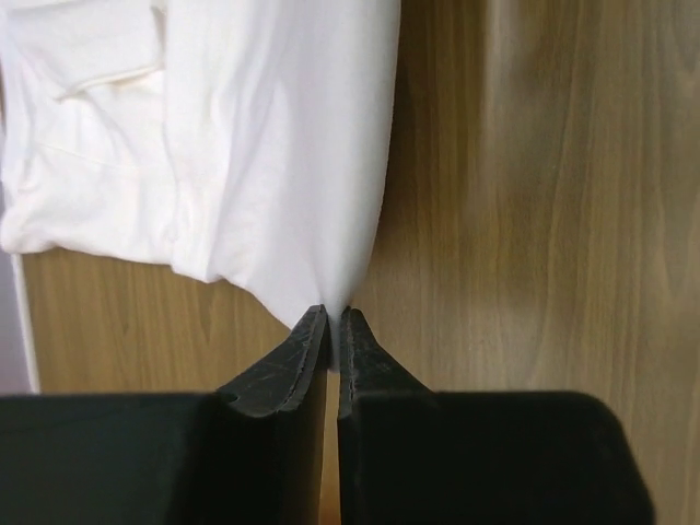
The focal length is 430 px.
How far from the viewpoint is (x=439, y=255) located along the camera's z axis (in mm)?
241

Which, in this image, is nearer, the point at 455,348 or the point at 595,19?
the point at 595,19

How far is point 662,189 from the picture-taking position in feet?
0.634

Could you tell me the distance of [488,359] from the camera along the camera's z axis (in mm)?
239

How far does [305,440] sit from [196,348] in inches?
11.02

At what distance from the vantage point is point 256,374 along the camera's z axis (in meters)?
0.087

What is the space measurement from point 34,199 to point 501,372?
0.403 m

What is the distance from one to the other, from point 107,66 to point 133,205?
0.336 feet

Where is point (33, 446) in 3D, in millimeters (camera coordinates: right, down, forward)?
(-24, 13, 32)

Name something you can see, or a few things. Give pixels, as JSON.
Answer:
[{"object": "cloth", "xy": [296, 153]}]

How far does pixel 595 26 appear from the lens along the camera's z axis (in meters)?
0.194

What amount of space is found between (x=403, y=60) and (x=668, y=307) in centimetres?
18.3

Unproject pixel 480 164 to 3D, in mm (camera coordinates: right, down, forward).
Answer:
(67, -55, 225)

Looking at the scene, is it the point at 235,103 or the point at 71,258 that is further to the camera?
the point at 71,258

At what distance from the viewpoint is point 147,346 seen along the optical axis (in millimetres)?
357

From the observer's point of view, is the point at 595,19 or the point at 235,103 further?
the point at 235,103

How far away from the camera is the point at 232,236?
290 mm

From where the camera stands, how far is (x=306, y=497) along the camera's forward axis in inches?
3.22
